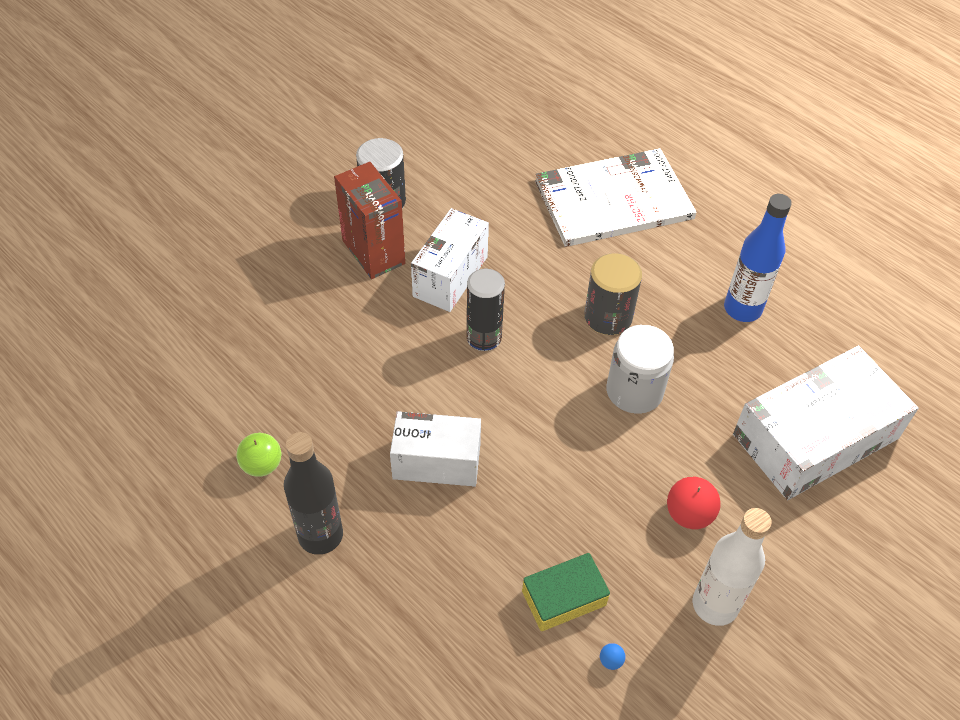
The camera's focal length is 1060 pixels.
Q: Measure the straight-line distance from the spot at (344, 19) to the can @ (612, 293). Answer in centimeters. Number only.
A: 88
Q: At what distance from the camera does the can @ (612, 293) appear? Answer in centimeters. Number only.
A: 151
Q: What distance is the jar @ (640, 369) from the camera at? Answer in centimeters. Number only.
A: 143
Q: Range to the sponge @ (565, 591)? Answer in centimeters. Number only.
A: 131
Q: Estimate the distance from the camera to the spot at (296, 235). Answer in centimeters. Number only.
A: 170
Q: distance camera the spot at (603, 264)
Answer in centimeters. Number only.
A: 153
